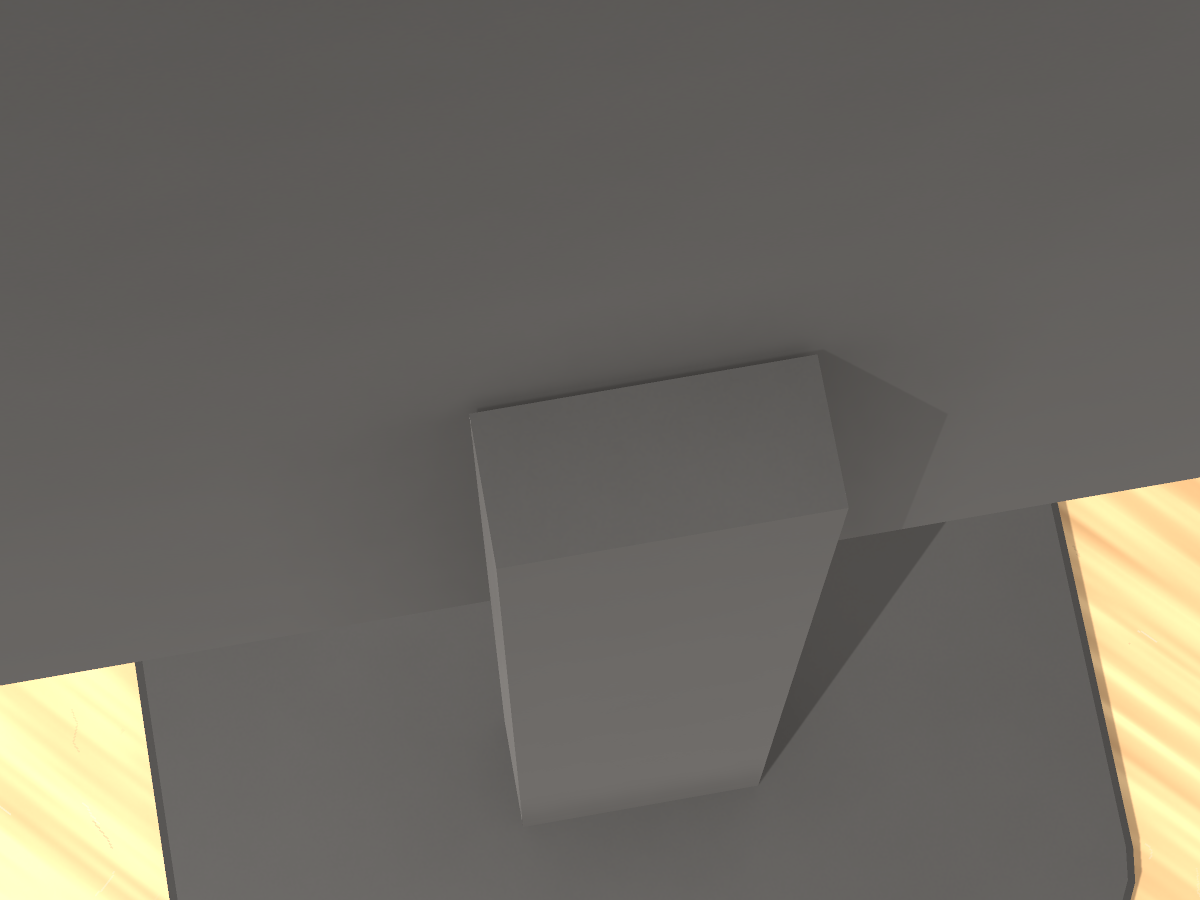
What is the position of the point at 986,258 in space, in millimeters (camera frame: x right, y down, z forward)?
(57, -28, 502)

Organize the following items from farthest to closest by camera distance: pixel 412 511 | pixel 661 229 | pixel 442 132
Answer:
pixel 412 511
pixel 661 229
pixel 442 132

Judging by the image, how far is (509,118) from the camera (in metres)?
0.409

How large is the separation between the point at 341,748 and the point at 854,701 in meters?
0.119

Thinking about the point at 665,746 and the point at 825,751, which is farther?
the point at 825,751

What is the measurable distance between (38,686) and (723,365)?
1.034ft

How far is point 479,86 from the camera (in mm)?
397

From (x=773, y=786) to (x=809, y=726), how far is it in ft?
0.054

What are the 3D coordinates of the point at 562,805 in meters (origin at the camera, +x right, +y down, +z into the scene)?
(-0.008, 0.079, 0.762)

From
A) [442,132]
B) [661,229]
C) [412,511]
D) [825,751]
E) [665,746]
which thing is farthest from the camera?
[825,751]

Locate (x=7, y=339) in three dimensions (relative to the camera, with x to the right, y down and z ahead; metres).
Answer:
(-0.079, -0.015, 0.456)

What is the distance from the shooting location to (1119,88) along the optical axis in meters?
0.438

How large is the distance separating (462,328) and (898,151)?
7.5 centimetres

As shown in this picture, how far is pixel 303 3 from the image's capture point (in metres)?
0.364

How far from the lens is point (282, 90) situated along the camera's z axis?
1.270 feet

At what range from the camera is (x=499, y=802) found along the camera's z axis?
784 millimetres

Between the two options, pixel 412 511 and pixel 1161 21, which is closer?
pixel 1161 21

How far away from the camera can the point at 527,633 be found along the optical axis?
572 mm

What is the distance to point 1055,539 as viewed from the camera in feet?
2.627

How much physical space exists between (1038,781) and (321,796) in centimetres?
16.5

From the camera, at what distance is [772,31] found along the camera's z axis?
397 mm

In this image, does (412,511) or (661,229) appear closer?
(661,229)

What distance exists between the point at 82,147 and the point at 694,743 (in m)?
0.343
